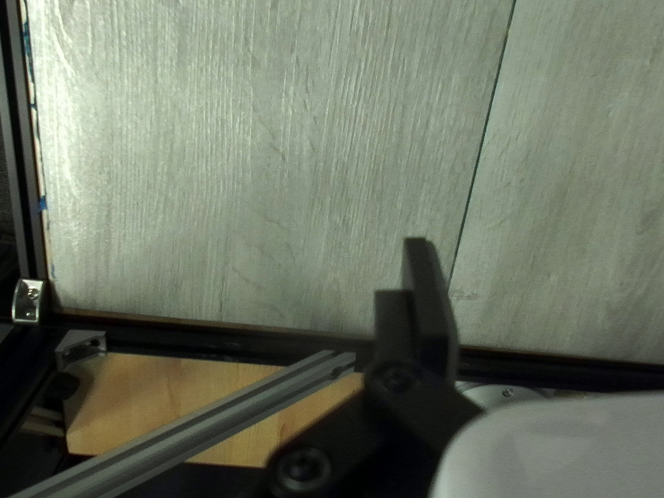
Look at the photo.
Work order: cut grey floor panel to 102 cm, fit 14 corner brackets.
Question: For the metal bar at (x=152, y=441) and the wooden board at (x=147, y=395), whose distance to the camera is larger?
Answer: wooden board

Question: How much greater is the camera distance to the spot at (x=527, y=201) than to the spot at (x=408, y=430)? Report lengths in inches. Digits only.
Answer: 13.7

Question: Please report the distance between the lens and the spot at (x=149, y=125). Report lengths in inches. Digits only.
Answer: 16.8

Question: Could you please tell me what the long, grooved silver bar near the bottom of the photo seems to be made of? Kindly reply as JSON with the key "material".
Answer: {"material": "metal"}

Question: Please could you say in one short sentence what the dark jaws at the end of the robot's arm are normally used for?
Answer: They are normally used for gripping and holding objects.

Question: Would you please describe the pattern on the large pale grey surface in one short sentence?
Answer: It has a fine, streaky wood-grain pattern.

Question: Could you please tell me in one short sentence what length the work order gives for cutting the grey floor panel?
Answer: The work order says to cut the grey floor panel to 102 cm.

